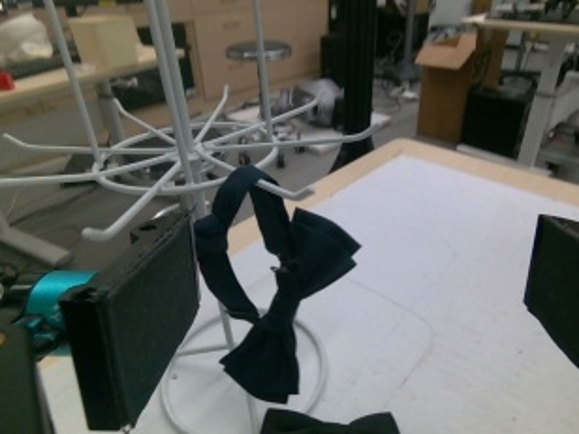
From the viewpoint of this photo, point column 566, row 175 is 6.2 ft away.
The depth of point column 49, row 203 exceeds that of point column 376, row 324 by 5.2 ft.
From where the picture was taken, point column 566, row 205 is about 1.8 ft away.
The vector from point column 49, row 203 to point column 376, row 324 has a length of 6.5 ft.
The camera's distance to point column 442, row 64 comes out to 6.7 ft.
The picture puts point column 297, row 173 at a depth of 6.8 ft.
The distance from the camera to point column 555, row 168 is 6.4 ft.
